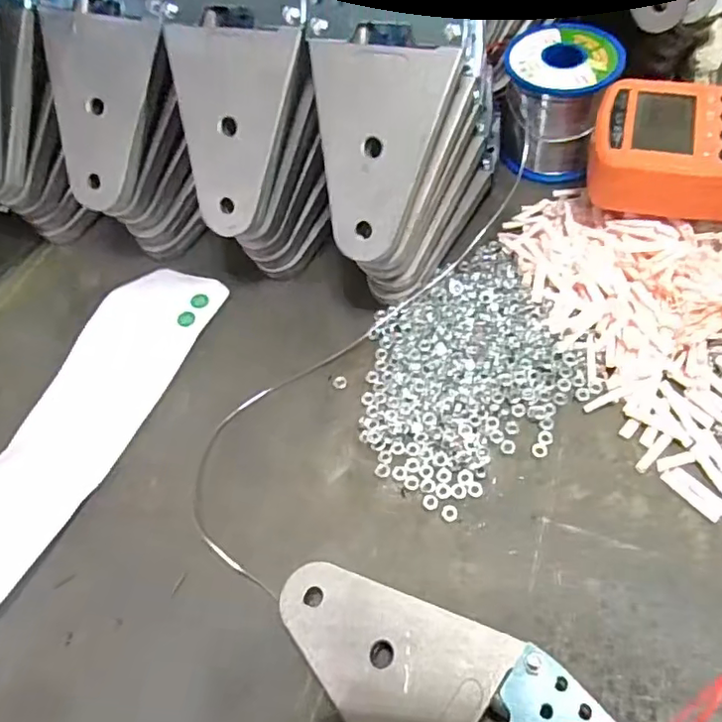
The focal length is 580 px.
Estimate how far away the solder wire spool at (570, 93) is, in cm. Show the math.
Opposite edges: (563, 22), (563, 184)
Physical size ≈ 9.9 cm
Apparent size = 184 - 22 = 162 px
Distance from the camera = focal length · physical size / apparent size = 580 · 9.9 / 162 = 35.4 cm
